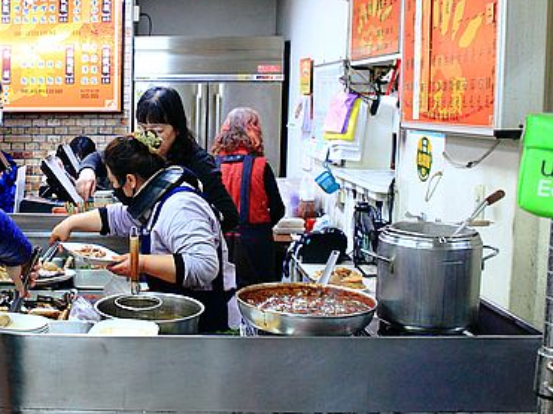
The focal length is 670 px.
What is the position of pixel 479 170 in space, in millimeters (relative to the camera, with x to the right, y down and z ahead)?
(707, -139, 2546)

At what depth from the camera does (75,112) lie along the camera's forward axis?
605 centimetres

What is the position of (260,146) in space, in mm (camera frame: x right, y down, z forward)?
(-114, -397, 4393)

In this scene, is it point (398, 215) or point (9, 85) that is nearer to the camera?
point (398, 215)

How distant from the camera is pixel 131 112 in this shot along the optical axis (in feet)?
20.9

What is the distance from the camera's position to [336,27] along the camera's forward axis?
16.3 ft

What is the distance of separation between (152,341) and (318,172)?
3647 millimetres

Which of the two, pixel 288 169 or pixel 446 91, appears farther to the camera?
pixel 288 169

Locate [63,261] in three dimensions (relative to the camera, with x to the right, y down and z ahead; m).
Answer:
(-0.88, 0.23, 2.68)

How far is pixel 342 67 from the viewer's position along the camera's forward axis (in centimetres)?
453

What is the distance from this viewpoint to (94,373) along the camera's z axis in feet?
5.68

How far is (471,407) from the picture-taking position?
189cm

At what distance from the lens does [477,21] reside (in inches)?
87.3

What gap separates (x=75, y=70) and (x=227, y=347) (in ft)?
15.7

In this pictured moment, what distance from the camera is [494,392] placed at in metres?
1.89

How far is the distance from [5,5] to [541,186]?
5714 mm

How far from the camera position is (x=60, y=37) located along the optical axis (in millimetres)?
5838

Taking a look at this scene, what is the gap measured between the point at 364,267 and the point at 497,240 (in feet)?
3.44

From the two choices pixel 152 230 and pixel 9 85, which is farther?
pixel 9 85

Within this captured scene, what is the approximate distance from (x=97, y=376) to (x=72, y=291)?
0.71 metres

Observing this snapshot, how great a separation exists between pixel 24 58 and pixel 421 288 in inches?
197

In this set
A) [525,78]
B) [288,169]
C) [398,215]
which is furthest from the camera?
[288,169]

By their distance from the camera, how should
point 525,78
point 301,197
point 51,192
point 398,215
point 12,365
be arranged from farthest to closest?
point 301,197 > point 51,192 > point 398,215 > point 525,78 > point 12,365
